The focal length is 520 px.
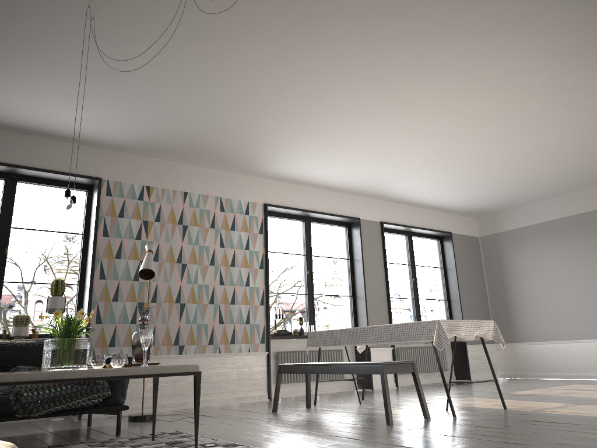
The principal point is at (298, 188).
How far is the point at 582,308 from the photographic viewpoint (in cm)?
841

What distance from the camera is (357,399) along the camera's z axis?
6.28 meters

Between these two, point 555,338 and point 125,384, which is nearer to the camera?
point 125,384

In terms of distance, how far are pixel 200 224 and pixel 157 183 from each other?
77cm

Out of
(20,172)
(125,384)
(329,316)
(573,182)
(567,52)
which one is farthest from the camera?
(329,316)

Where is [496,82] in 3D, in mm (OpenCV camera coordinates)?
(1935, -1038, 5043)

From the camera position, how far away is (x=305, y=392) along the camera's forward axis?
286 inches

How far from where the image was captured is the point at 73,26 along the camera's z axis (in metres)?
3.95

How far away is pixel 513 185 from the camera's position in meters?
8.28

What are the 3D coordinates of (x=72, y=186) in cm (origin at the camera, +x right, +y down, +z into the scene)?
(-268, -3, 611)

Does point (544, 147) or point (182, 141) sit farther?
point (544, 147)

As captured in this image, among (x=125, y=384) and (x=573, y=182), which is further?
(x=573, y=182)

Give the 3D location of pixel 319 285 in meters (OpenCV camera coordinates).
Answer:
(1.92, 8.71, 46.43)

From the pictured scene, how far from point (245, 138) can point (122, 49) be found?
2092mm

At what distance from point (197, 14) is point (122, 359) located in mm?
2486

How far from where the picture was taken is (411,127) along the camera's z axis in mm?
5982

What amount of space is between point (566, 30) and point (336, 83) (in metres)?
1.99

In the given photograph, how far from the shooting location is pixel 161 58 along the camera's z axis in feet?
14.5

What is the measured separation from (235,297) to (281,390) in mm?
1514

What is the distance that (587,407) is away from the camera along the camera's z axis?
4.57 meters

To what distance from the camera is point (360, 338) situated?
5208mm

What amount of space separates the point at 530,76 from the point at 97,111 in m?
4.33

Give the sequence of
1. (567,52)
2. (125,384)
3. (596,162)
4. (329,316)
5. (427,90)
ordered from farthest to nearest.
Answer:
(329,316), (596,162), (427,90), (567,52), (125,384)
